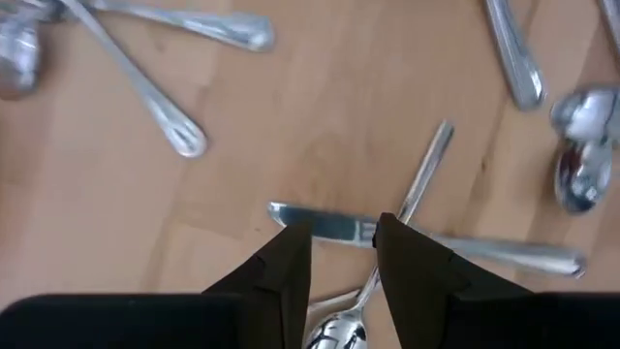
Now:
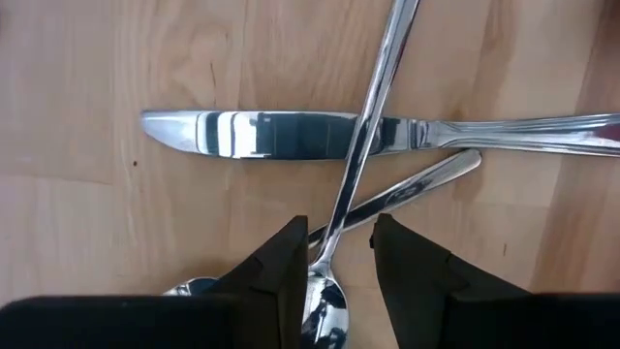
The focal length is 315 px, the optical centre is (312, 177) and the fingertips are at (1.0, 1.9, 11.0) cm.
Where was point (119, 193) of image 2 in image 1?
[244, 245]
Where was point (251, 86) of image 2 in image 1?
[333, 199]
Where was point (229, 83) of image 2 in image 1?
[321, 195]
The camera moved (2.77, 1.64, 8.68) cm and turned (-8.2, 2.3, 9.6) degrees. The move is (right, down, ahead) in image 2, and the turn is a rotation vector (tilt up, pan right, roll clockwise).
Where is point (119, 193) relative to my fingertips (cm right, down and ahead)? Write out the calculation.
In image 1: (244, 245)
Lens distortion: small
Corrected for the turn = (244, 245) rotated by (8.2, -2.3, -9.6) degrees = (241, 211)
Disparity in x = 241 - 119 = 122 px
Pixels from centre = 241 - 312 = -71 px
Depth = (focal length · move right - pixels from centre · move ahead) / disparity = (315 · 2.77 - (-71) · 8.68) / 122 = (872.55 - (-616.28)) / 122 = 1488.83 / 122 = 12.2 cm
Right of the camera = (x - centre x) · depth / focal length = (119 - 312) · 12.2 / 315 = -7.5 cm
Down from the camera = (y - centre y) · depth / focal length = (193 - 177) · 12.2 / 315 = 0.6 cm
Offset = (right, down, depth) - fingertips = (-7.5, 0.6, 12.2) - (1.0, 1.9, 11.0) = (-8.5, -1.3, 1.2) cm
Between the fingers? no
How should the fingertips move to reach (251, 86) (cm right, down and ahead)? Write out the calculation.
In image 1: (333, 199)
Lens distortion: small
Corrected for the turn = (333, 199) rotated by (8.2, -2.3, -9.6) degrees = (320, 151)
Disparity in x = 320 - 251 = 69 px
Pixels from centre = 320 - 312 = 8 px
Depth = (focal length · move right - pixels from centre · move ahead) / disparity = (315 · 2.77 - 8 · 8.68) / 69 = (872.55 - 69.44) / 69 = 803.11 / 69 = 11.6 cm
Right of the camera = (x - centre x) · depth / focal length = (251 - 312) · 11.6 / 315 = -2.2 cm
Down from the camera = (y - centre y) · depth / focal length = (86 - 177) · 11.6 / 315 = -3.4 cm
Offset = (right, down, depth) - fingertips = (-2.2, -3.4, 11.6) - (1.0, 1.9, 11.0) = (-3.2, -5.3, 0.6) cm
Between the fingers? no
